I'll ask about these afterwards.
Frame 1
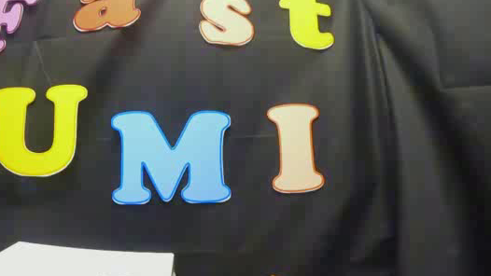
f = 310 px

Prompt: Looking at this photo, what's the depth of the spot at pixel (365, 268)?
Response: about 85.8 cm

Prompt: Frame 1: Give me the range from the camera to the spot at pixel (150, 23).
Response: about 87.9 cm

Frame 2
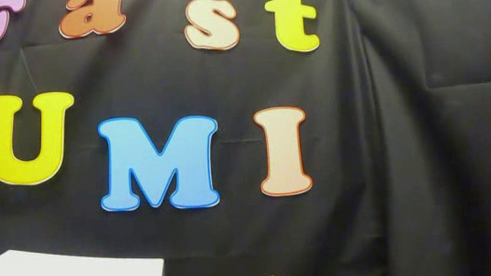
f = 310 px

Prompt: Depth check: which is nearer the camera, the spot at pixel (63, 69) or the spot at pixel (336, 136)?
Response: the spot at pixel (63, 69)

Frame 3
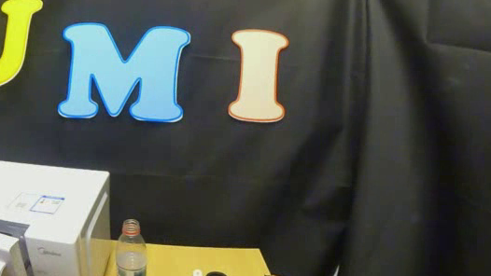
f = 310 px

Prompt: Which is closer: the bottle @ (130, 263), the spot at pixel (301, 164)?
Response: the bottle @ (130, 263)

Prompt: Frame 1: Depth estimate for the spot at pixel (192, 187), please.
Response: about 83.7 cm

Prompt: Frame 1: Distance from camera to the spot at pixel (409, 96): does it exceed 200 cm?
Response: no

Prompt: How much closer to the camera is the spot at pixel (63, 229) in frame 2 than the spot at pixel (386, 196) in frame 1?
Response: 17.5 cm

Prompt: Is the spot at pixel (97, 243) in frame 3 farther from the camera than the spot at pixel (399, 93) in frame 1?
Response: no

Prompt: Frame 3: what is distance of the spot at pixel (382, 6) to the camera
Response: about 81.4 cm

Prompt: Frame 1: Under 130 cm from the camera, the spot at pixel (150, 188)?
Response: yes

